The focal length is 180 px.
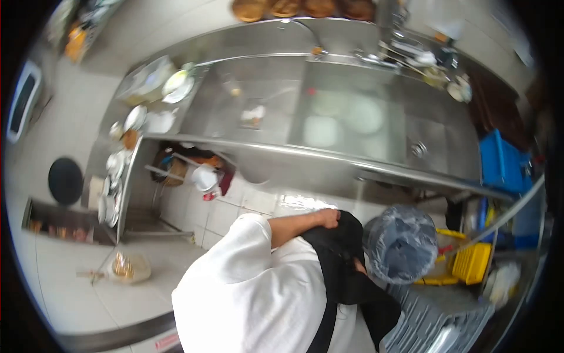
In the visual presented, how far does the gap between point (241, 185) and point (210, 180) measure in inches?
11.92

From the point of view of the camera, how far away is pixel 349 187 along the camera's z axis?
4.147 feet

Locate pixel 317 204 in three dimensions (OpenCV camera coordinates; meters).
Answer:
(0.260, 0.262, 1.373)

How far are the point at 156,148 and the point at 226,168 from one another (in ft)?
2.677

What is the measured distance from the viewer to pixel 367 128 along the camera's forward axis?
77.5 centimetres

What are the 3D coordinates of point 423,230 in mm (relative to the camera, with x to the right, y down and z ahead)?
(675, 287, 642)

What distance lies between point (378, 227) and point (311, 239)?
47.1 cm

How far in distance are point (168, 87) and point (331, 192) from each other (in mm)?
1341

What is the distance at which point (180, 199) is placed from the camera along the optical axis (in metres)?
1.651

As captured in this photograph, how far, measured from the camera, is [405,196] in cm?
115.1

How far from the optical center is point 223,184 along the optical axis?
154.2 cm

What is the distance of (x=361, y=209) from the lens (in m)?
1.308

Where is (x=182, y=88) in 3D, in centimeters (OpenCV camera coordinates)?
(-58.2, -47.4, 85.6)

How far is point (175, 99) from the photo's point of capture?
2.868 feet

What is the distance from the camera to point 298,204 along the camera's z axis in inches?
55.36

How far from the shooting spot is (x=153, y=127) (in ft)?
2.932

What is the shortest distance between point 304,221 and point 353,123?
1.878 ft
